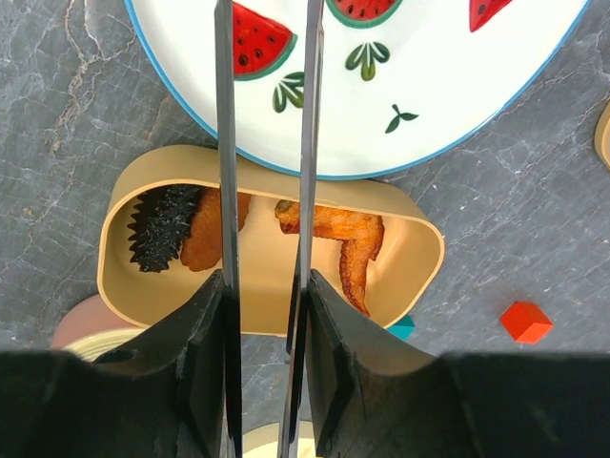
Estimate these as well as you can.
Measured from the camera, the surface at (130, 236) is 217 millimeters away.
The distance between the lens and the surface at (254, 282) is 275 millimeters.
From the lens, the surface at (513, 186) is about 290 millimeters away.
In this image, the depth of the surface at (177, 207) is roughly 203 millimeters.
The camera is separated from the surface at (282, 93) by 200 millimeters.
